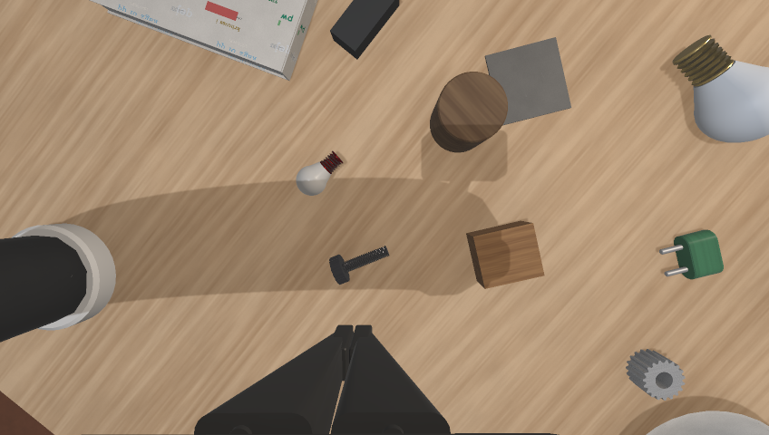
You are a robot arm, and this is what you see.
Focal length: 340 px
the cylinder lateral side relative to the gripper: right
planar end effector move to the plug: right: 10 inches and up: 1 inch
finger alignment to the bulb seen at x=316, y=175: left: 2 inches and up: 3 inches
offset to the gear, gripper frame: right: 9 inches, down: 3 inches and forward: 5 inches
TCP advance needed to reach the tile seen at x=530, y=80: 5 inches
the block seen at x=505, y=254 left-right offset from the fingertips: right: 4 inches
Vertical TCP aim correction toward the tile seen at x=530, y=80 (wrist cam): up
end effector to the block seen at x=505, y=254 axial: 4 inches
